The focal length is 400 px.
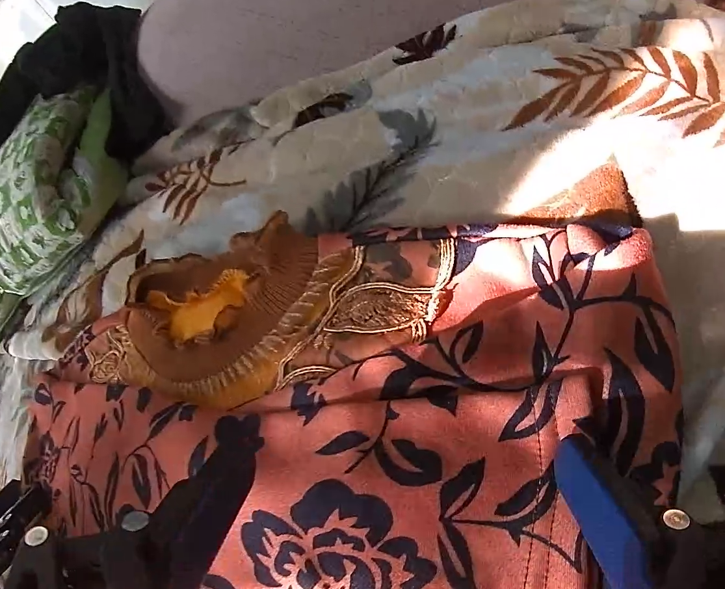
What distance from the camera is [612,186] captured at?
6.11 inches

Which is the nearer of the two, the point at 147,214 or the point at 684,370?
the point at 684,370

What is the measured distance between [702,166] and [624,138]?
4.5cm

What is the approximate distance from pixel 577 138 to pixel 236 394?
21.8 cm

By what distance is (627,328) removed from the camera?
0.357ft

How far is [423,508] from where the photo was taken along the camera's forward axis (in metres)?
0.114

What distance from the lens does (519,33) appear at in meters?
0.234

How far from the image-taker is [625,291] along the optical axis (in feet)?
0.372

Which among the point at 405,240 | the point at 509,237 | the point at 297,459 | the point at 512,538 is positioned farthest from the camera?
the point at 405,240

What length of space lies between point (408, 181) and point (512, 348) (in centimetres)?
12.0

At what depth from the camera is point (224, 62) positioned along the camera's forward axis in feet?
1.065

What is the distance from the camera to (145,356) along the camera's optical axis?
236 millimetres

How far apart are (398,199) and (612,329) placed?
0.133 m

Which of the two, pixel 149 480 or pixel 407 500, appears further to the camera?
pixel 149 480

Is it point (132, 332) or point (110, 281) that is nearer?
point (132, 332)

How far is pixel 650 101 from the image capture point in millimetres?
166

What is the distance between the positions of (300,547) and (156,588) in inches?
3.30

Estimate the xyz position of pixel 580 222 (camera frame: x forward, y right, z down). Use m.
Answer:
(0.156, 0.095, -0.034)

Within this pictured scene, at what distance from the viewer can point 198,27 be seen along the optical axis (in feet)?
1.018

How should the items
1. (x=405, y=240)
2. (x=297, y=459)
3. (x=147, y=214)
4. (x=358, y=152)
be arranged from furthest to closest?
(x=147, y=214), (x=358, y=152), (x=405, y=240), (x=297, y=459)

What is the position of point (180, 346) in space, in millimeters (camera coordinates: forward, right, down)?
(222, -110, 29)

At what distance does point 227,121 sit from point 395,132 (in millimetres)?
204

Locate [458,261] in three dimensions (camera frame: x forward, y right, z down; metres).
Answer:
(0.167, 0.041, -0.015)
